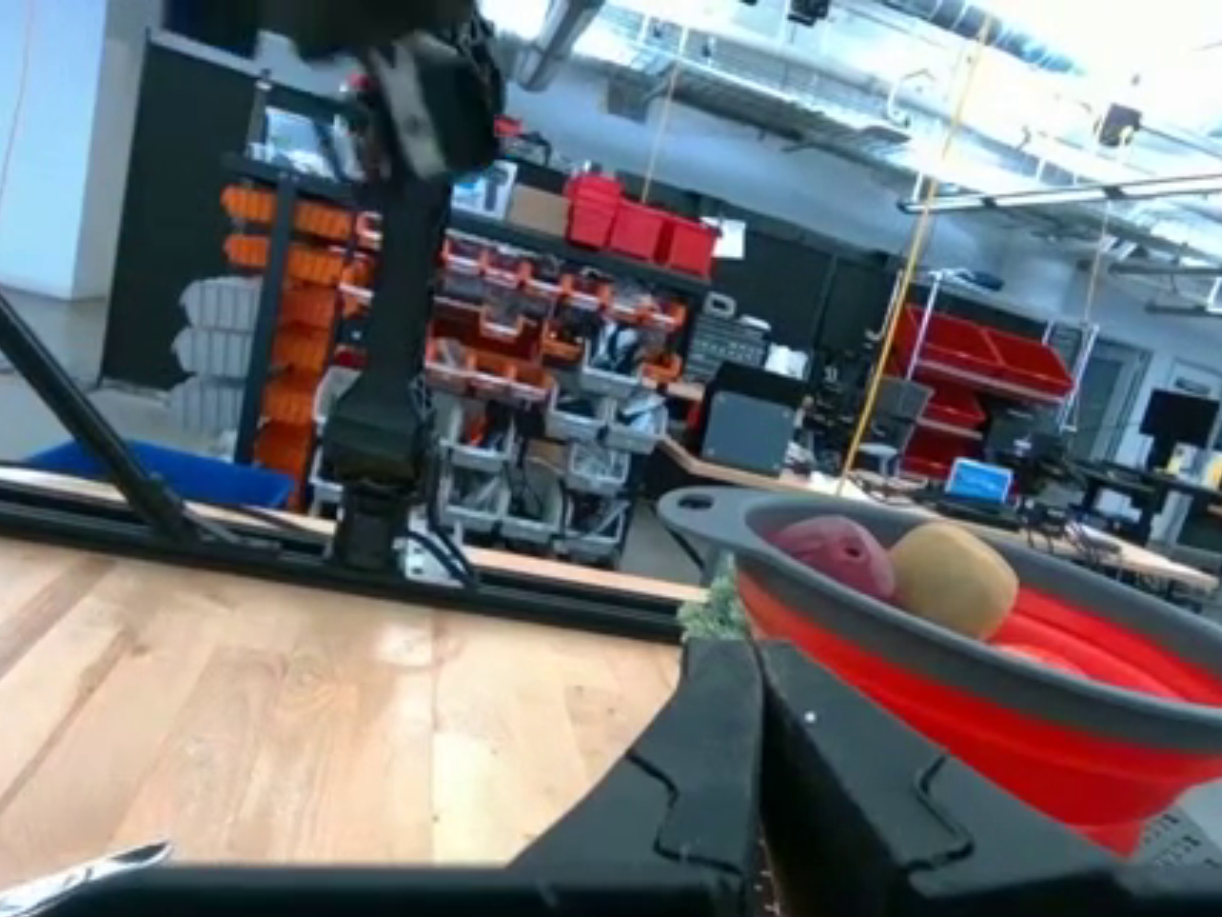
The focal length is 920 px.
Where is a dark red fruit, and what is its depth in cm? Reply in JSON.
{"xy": [832, 549], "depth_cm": 29.2}
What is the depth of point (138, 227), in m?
4.273
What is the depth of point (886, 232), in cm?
550.0
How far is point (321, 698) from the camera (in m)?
0.574
